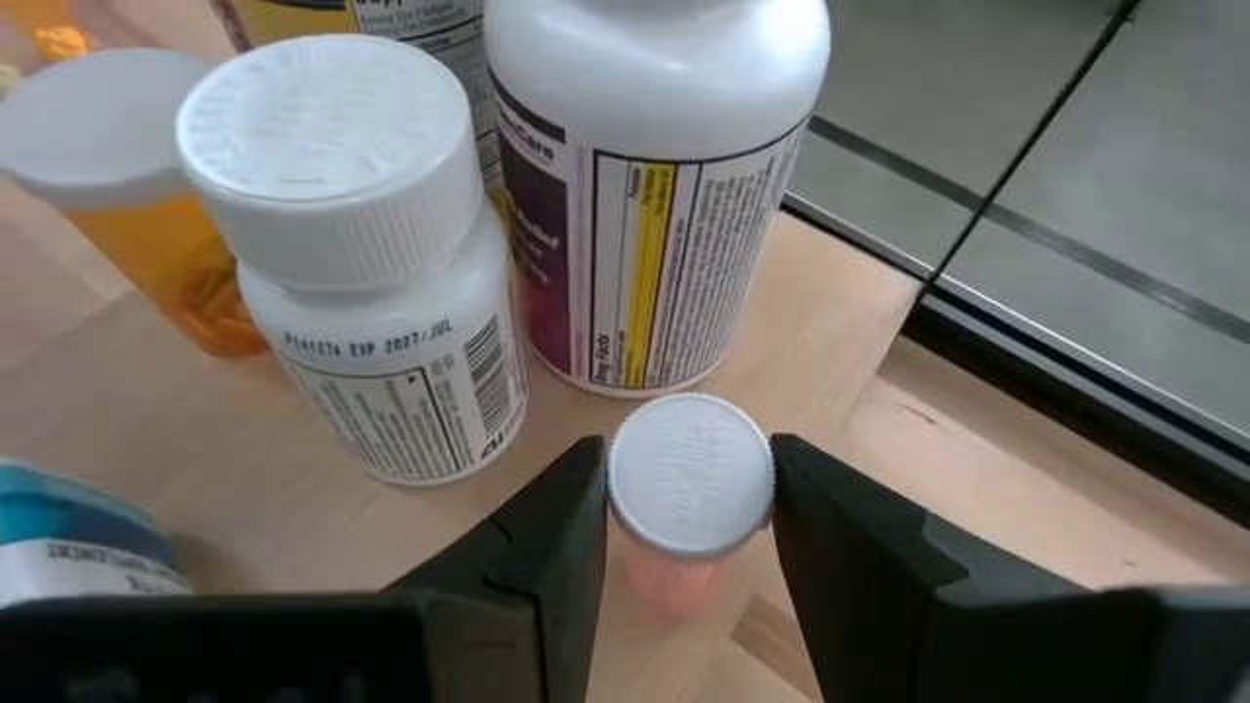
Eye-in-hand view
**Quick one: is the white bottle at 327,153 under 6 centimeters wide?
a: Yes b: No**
a

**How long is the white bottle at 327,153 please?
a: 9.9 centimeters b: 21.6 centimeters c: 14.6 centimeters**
a

